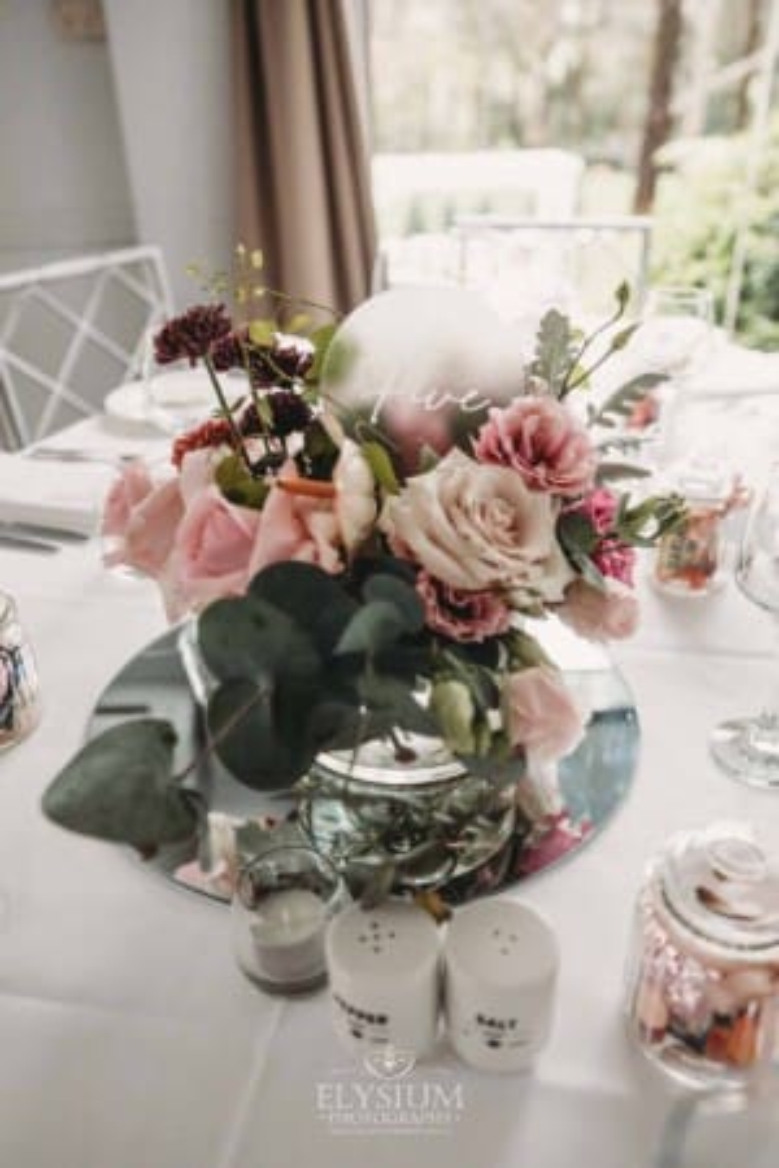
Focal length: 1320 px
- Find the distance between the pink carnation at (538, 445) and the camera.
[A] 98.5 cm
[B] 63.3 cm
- B
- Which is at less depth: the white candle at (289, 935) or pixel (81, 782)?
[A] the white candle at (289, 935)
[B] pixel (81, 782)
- B
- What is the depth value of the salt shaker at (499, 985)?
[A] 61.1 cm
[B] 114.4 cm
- A
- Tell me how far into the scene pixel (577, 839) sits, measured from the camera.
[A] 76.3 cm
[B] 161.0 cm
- A
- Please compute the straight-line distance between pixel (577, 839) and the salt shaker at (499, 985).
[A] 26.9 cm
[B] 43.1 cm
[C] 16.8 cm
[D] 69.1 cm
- C
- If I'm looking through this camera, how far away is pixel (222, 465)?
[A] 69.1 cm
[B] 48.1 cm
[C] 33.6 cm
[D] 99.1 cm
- A
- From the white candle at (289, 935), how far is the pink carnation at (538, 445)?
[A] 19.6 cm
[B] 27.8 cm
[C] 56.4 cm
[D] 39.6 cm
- B
